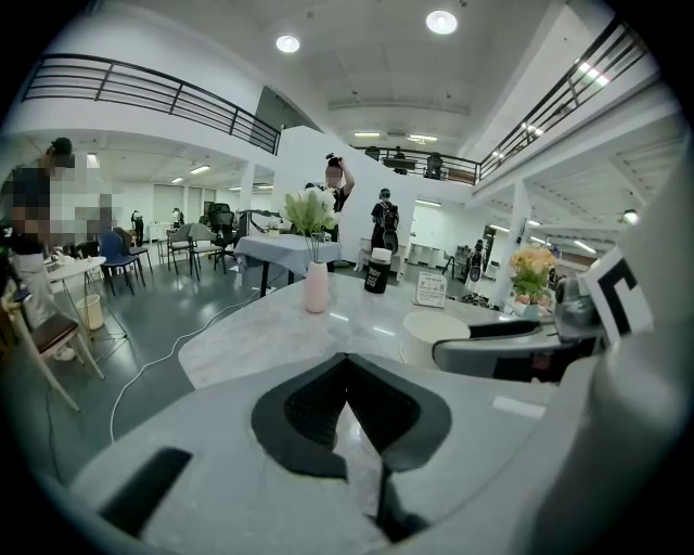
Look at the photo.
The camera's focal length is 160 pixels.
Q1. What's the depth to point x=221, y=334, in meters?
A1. 0.265m

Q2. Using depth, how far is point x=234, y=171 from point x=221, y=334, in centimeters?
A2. 514.4cm

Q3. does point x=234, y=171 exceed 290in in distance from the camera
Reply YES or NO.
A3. NO

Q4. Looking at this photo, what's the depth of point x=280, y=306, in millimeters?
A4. 406mm

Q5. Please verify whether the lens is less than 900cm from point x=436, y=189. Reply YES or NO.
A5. YES

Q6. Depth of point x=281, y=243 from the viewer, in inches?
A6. 50.3in

